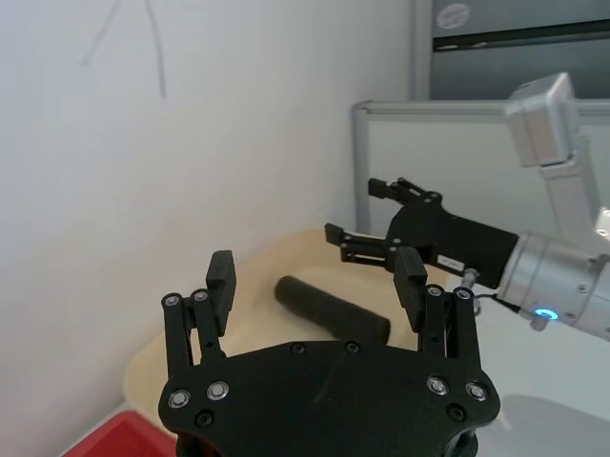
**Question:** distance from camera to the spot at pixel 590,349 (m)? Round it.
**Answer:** 0.45 m

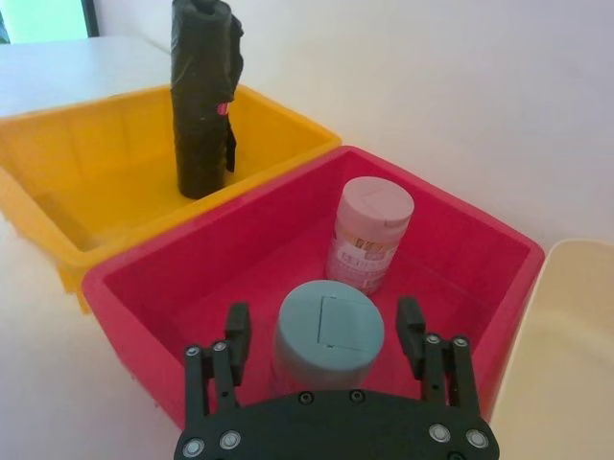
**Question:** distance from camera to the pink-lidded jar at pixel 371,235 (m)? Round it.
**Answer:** 0.24 m

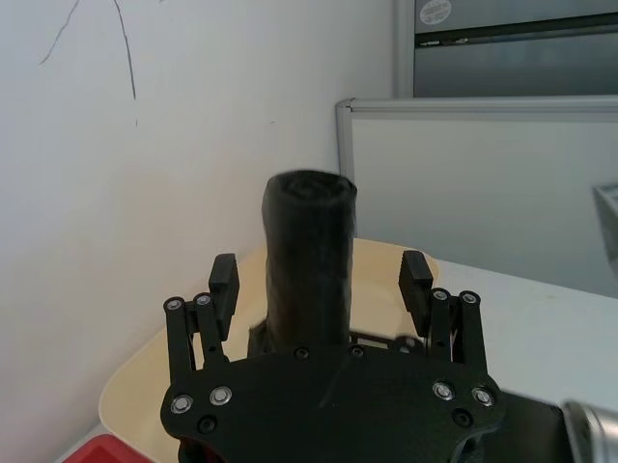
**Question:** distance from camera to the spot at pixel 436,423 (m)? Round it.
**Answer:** 0.09 m

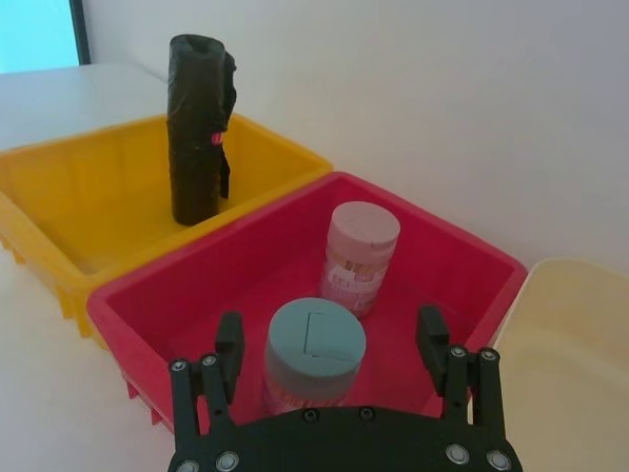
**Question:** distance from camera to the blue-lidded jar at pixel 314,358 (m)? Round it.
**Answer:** 0.19 m

